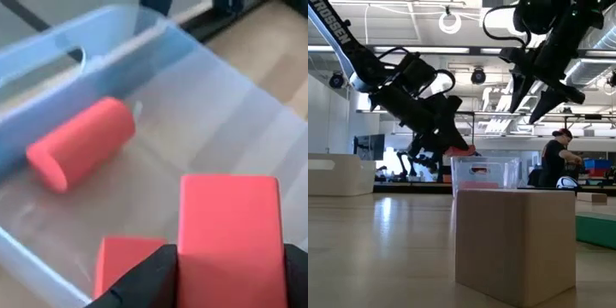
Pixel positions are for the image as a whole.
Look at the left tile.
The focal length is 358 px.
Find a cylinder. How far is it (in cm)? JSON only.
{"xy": [80, 141], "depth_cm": 19.7}
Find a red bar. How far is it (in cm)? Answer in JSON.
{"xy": [229, 259], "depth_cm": 9.6}
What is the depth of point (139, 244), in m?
0.17
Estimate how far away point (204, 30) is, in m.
0.34
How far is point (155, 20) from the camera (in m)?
0.20
